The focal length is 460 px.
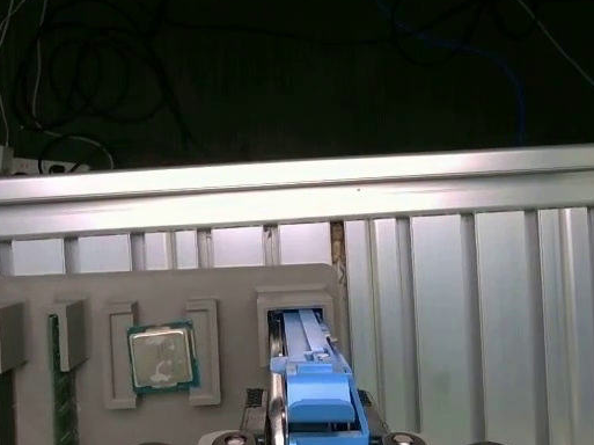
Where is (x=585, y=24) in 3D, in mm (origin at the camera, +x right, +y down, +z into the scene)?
(716, -490, 1154)

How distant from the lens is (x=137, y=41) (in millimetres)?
1095

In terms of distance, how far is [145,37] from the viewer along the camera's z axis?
109.6cm

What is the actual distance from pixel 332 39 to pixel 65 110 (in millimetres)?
668

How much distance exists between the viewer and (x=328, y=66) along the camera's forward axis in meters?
1.116

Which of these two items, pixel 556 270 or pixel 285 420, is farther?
pixel 556 270

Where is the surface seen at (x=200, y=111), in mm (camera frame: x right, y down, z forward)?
(-232, -265, 1099)

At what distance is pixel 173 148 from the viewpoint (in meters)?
1.095

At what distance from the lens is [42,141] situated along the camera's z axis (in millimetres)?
1084

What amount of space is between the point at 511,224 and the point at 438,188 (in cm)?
5.0

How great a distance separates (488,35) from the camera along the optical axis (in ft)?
3.736

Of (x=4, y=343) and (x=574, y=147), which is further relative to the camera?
(x=574, y=147)

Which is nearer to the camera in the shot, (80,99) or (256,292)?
(256,292)

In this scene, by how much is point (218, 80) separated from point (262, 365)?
37.73 inches

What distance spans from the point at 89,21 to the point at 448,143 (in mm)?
921

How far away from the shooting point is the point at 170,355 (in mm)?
250

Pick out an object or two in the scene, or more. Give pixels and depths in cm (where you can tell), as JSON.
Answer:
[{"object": "green memory stick", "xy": [57, 399], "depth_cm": 23.7}, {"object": "square silver chip", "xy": [161, 359], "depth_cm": 25.0}, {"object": "grey tray", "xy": [226, 283], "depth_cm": 26.5}, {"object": "ribbed metal table", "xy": [493, 318], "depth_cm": 28.2}, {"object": "disk", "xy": [301, 336]}]

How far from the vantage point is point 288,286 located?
0.866 feet
